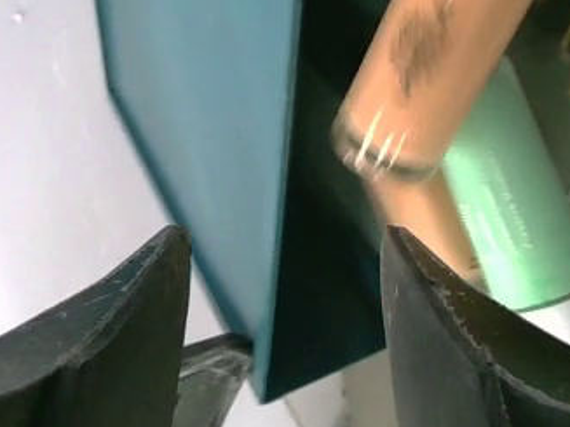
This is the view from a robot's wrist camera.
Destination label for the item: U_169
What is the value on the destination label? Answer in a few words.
U_169
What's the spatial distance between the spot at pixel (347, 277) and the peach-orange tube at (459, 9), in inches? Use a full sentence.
Taking depth into account, the spot at pixel (347, 277) and the peach-orange tube at (459, 9) are 7.4 inches apart.
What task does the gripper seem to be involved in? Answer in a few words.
Handling items in a container
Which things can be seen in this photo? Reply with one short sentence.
Dark gripper fingers, a teal box-like container, and orange and green cylindrical items are in view.
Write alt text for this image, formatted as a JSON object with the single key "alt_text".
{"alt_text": "Blurry wrist-camera view of two dark gripper fingers near a teal container and orange and green cylindrical items"}
